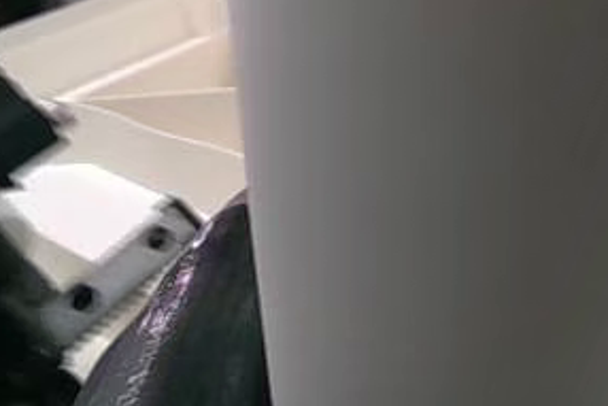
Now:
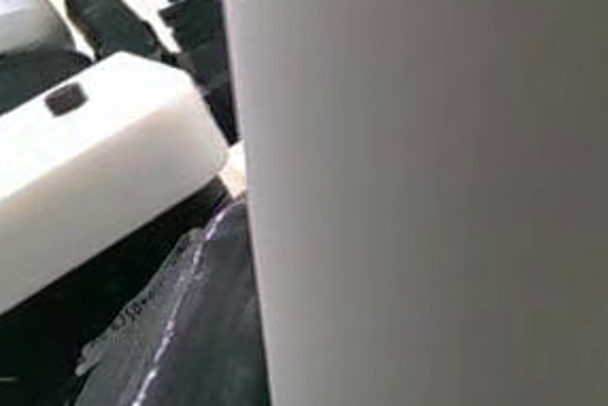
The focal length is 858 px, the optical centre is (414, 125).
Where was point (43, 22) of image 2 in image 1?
out of view
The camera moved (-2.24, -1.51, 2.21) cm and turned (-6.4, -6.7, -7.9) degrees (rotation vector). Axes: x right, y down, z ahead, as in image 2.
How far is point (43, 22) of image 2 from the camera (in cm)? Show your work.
In image 1: out of view, so can't triangulate
Estimated depth ≈ 17.7 cm
